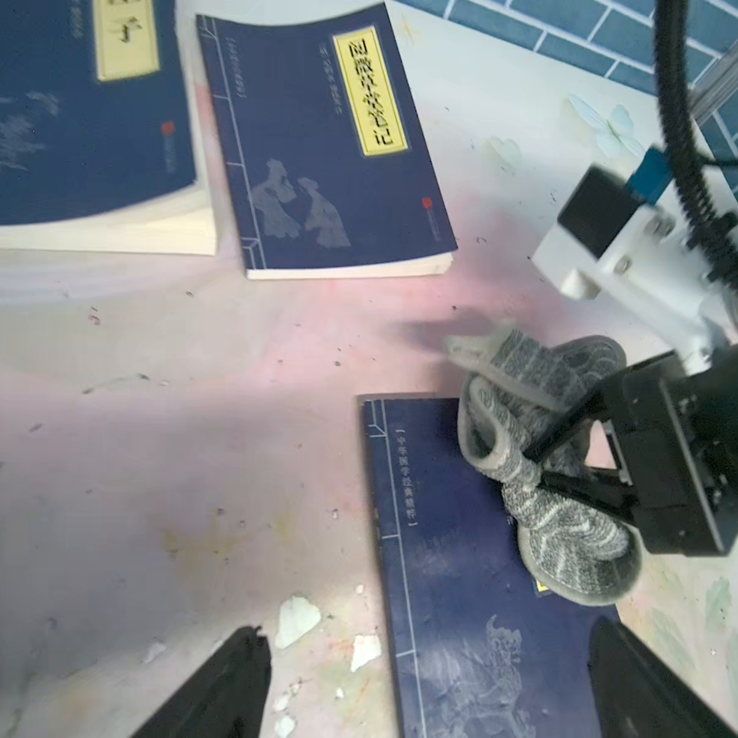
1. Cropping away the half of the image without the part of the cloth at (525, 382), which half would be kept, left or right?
Right.
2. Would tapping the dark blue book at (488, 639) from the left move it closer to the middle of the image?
No.
